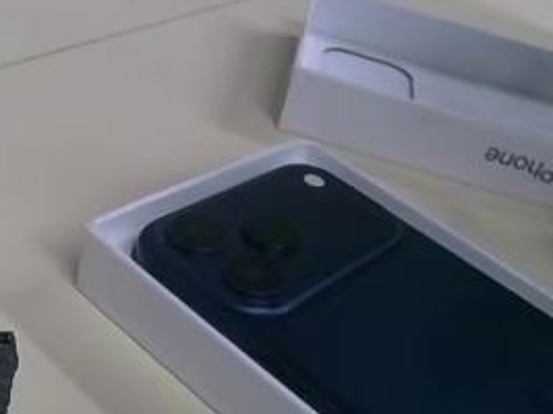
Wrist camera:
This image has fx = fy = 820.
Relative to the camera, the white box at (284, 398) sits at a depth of 164 mm.
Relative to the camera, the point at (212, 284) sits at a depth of 185 mm.
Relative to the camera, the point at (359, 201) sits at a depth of 235 mm.
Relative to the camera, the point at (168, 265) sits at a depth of 188 mm.
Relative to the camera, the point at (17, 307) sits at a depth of 198 mm.
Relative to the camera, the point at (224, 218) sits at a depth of 208 mm.
